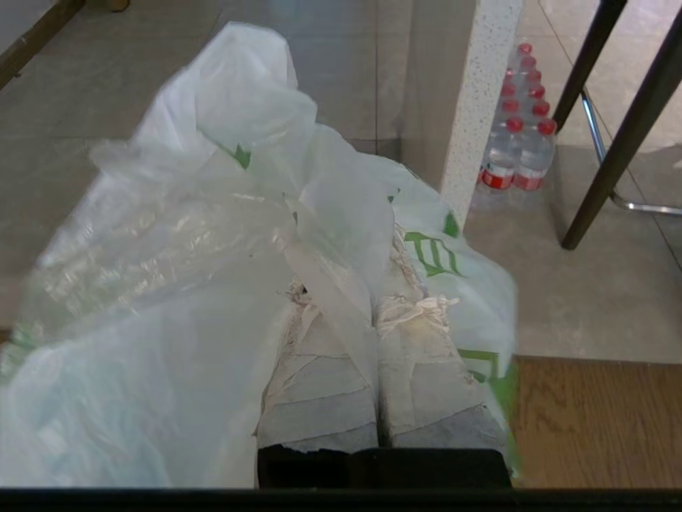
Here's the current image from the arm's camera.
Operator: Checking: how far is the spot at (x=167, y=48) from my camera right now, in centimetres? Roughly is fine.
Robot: Roughly 158 cm from the viewpoint.
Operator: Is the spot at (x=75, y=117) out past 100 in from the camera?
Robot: no
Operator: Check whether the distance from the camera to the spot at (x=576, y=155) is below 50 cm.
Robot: no
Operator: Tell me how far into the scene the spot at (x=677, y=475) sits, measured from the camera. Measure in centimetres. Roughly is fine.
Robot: Close to 71 cm.
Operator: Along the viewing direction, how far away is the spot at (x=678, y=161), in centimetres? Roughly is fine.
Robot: It's roughly 120 cm from the lens.
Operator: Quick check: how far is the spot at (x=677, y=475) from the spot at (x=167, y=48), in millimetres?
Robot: That's roughly 1768 mm.
